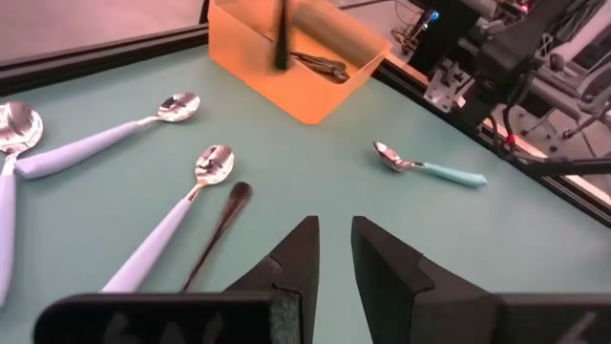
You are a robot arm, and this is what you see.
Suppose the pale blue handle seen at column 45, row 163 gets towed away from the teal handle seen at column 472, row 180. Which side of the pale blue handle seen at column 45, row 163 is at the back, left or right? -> Right.
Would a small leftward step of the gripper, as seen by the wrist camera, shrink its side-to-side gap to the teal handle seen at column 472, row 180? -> No.
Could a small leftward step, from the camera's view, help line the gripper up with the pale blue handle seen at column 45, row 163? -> Yes.
